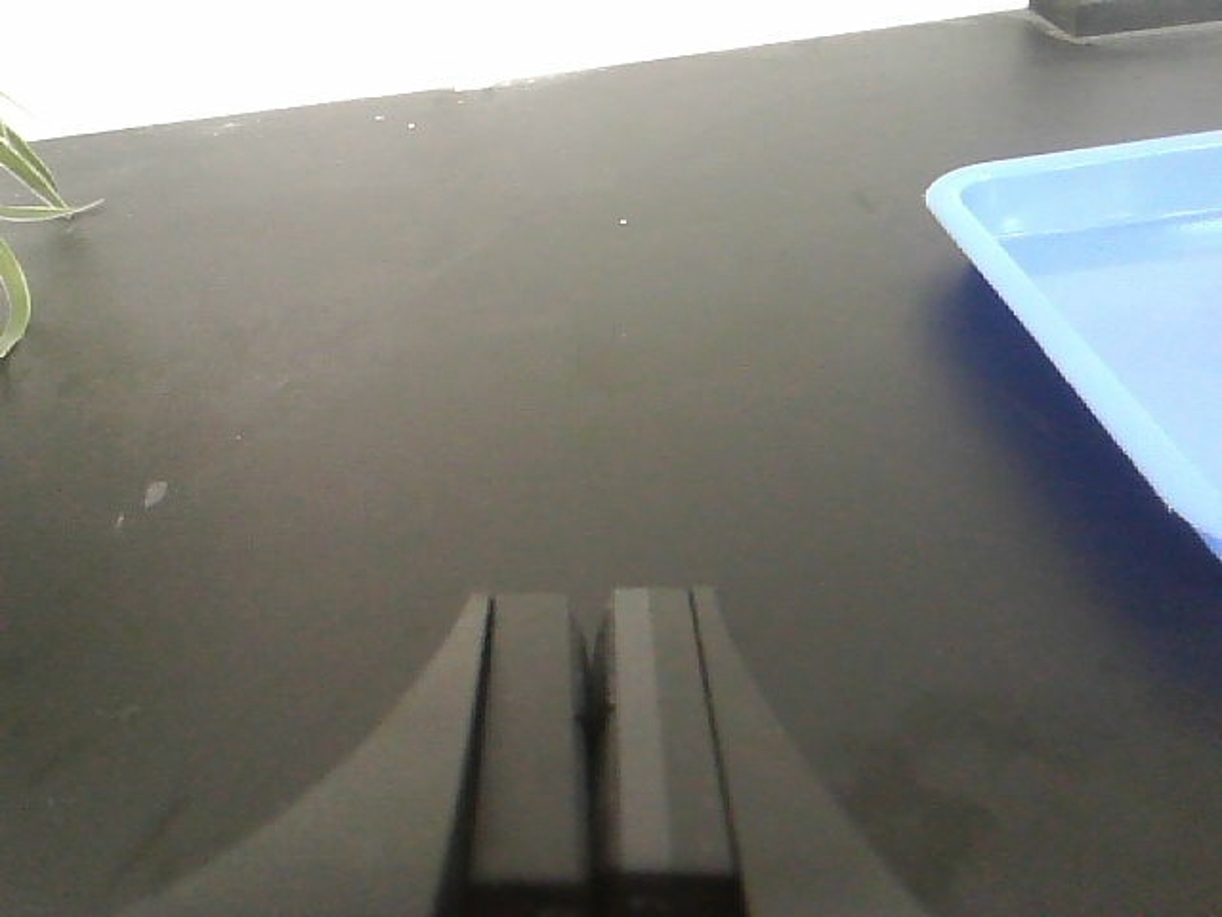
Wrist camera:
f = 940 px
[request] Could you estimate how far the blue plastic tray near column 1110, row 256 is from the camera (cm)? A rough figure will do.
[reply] 41 cm
